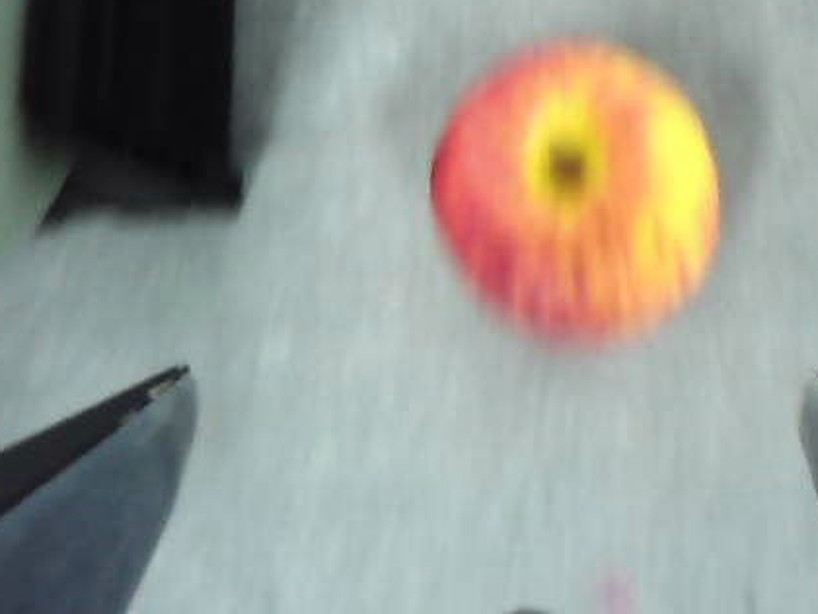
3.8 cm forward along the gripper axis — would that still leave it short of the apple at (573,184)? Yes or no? Yes.
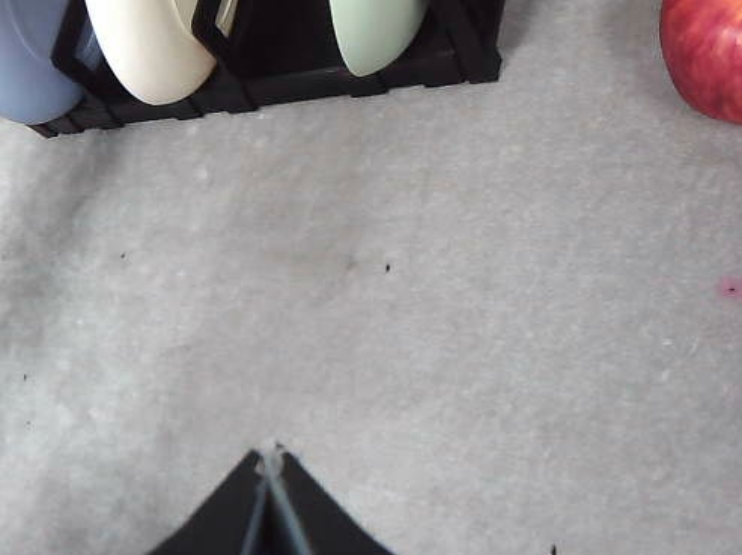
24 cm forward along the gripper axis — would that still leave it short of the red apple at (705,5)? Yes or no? No.
